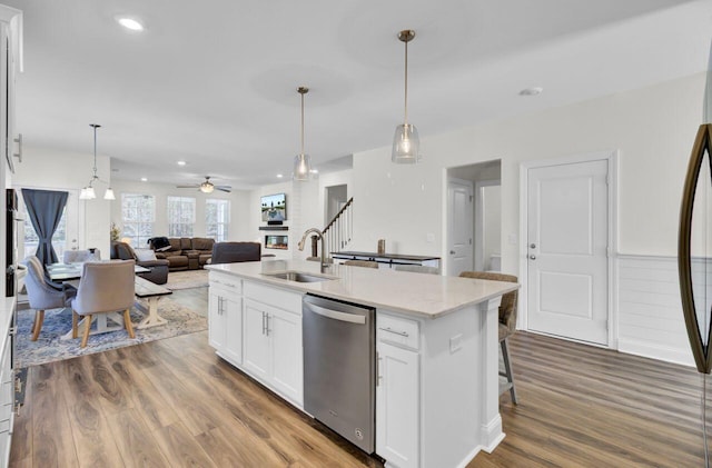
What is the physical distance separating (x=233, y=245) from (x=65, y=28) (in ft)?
16.1

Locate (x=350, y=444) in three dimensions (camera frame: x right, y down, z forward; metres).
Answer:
(-0.03, 1.22, 2.00)

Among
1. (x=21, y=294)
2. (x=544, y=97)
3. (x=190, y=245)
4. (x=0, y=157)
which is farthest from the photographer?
(x=190, y=245)

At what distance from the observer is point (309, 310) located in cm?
210

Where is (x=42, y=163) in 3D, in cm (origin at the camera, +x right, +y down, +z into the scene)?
(-538, -120, 591)

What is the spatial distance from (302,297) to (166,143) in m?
4.70

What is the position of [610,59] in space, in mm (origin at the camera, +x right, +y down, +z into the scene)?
(2045, -1405, 2768)

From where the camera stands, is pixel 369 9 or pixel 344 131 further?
pixel 344 131

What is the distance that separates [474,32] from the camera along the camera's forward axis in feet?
7.81

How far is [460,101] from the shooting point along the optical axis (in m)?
3.68

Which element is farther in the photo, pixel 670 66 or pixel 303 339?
pixel 670 66

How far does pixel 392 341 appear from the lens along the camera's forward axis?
168 cm

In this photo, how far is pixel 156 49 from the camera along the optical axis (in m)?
2.62

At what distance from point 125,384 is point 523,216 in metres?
4.28

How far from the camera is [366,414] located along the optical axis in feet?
5.87

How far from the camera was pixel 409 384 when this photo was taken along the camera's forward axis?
1.60 m

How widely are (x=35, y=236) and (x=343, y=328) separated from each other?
6.92m

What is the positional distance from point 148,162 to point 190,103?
4.14 m

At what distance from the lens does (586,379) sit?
109 inches

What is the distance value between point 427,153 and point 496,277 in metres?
2.91

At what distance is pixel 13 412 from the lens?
197 centimetres

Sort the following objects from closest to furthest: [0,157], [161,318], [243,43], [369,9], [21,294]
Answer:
[0,157], [369,9], [243,43], [161,318], [21,294]

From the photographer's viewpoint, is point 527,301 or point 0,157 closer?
point 0,157
